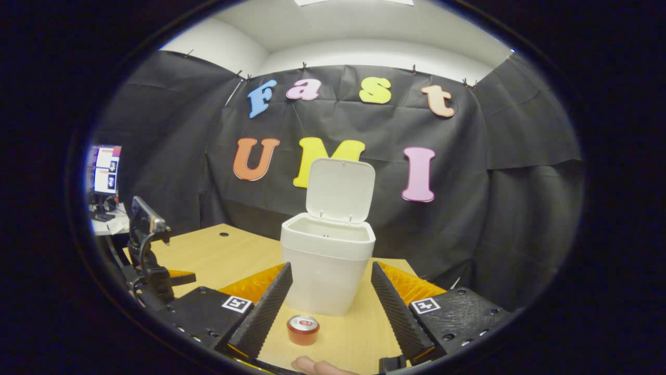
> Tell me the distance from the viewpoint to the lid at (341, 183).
Approximately 0.485m
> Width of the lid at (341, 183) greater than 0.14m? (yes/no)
Yes
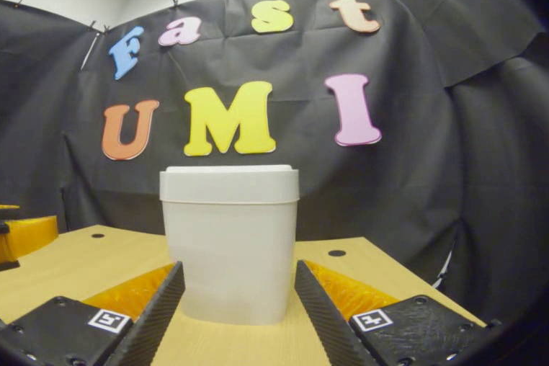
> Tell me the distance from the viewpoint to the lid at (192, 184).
Approximately 0.300m
